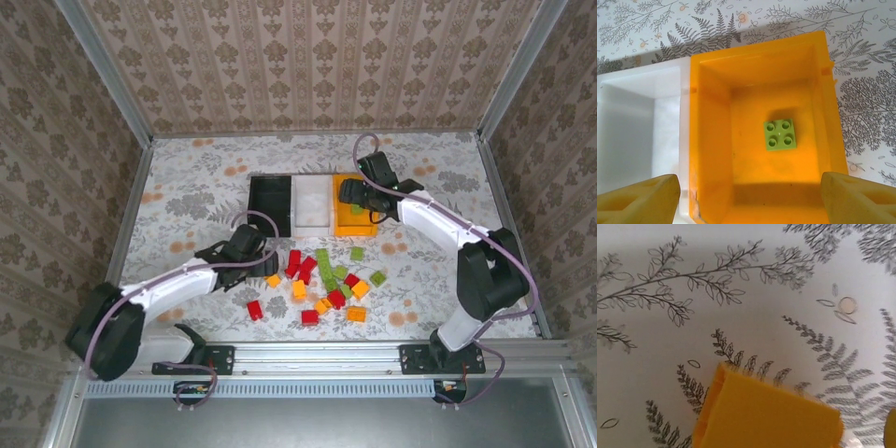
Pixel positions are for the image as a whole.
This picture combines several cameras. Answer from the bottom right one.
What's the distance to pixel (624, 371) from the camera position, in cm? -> approximately 12.1 centimetres
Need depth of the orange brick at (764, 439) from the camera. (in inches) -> approximately 3.9 inches
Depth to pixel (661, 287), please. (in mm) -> approximately 122 millimetres
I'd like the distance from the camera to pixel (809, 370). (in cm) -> approximately 13.3 centimetres
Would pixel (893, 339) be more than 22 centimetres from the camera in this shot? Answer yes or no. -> no
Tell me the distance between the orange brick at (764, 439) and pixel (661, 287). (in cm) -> approximately 6.8 centimetres
